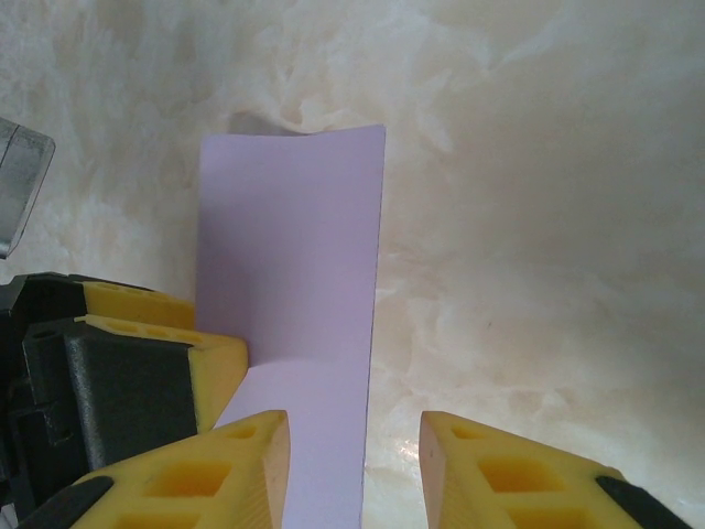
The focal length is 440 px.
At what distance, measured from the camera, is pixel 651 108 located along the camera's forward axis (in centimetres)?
10.2

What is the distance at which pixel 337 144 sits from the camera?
165mm

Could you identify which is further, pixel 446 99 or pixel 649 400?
pixel 446 99

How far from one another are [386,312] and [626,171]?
83mm

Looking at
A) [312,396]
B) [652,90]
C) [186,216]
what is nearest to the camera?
[652,90]

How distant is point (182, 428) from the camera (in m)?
0.15

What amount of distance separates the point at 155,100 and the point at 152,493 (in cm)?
24.6

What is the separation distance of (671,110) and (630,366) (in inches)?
2.43

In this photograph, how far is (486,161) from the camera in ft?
0.42

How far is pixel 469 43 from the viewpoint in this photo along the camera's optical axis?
0.427 ft

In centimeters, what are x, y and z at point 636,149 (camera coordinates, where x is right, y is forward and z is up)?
(6.9, 10.4, 2.9)

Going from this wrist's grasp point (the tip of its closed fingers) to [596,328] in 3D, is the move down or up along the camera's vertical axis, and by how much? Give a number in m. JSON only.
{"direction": "up", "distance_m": 0.020}

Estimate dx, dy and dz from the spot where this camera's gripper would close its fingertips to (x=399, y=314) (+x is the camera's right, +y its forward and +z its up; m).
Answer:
(0.015, 0.057, 0.020)

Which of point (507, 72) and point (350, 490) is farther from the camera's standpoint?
point (350, 490)

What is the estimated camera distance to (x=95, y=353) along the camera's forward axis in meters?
0.13

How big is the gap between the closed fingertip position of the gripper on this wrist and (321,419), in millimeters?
86

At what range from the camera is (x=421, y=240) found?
143mm

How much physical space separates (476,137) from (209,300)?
0.14m

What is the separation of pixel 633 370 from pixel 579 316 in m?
0.02

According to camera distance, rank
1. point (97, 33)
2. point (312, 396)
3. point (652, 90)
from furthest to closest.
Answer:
point (97, 33) > point (312, 396) > point (652, 90)

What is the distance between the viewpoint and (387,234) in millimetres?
152

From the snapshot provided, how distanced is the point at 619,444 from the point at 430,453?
59 mm

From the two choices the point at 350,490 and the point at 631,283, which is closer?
the point at 631,283

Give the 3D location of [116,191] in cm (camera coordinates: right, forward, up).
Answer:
(-16.0, 29.1, 5.3)

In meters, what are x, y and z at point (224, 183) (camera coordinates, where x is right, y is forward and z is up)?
(-0.062, 0.208, 0.041)

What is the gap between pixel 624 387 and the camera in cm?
10.8

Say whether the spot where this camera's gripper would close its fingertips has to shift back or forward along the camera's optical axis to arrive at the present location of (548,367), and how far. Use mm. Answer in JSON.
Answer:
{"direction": "forward", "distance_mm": 26}
